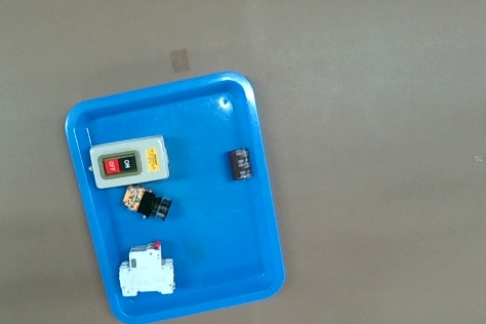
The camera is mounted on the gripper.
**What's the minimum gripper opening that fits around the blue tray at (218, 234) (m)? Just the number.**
0.262

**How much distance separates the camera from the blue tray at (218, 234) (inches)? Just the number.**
23.7

